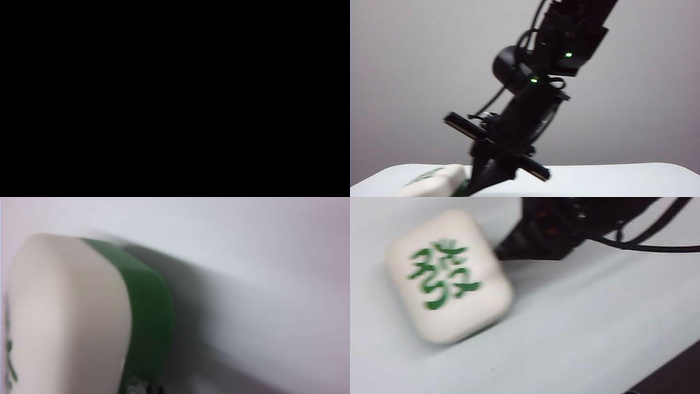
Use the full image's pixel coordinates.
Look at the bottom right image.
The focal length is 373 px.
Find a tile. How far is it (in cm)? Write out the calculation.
Location: (448, 274)
Edges: (420, 225), (476, 331)
Size in pixels = sqrt((476 - 420)^2 + (331 - 225)^2) = 120 px
Real size: about 10.3 cm
Distance from the camera = focal length * real size / size in pixels = 373 * 10.3 / 120 = 32.0 cm
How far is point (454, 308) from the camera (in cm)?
30.6
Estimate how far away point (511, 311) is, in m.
0.376
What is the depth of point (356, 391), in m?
0.324
